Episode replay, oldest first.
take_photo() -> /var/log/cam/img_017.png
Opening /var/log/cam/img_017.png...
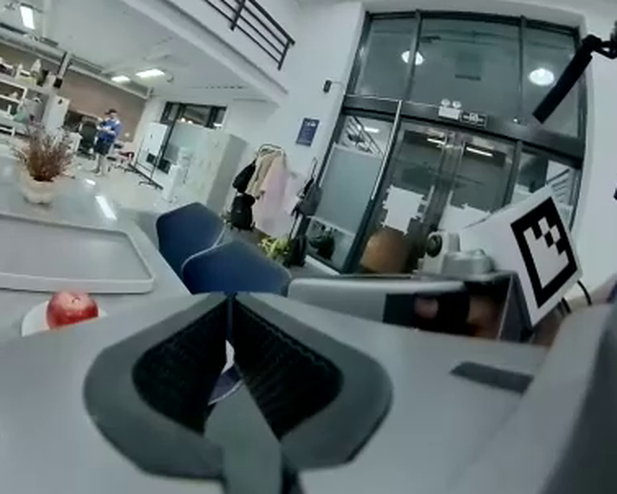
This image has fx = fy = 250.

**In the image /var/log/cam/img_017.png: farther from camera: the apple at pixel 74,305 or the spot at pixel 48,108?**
spot at pixel 48,108

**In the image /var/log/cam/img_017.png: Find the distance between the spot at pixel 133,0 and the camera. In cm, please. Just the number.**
125

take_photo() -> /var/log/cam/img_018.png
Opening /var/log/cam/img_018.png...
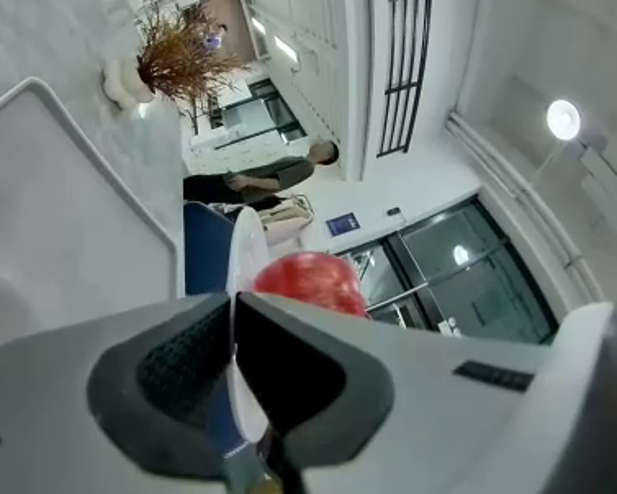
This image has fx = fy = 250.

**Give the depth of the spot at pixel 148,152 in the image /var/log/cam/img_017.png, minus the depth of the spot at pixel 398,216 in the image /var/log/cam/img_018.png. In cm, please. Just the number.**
79

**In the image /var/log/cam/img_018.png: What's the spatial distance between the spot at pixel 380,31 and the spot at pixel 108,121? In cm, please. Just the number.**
293

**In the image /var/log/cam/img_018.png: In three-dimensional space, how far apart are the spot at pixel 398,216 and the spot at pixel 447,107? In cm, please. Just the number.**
228

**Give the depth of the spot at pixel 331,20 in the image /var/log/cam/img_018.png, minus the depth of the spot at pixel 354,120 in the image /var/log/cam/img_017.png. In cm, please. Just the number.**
-120

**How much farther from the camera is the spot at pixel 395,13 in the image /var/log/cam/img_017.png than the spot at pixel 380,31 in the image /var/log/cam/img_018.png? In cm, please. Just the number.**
104

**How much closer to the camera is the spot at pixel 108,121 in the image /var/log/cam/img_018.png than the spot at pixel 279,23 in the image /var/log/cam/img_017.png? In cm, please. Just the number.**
289

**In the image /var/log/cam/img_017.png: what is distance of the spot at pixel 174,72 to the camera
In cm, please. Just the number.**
345

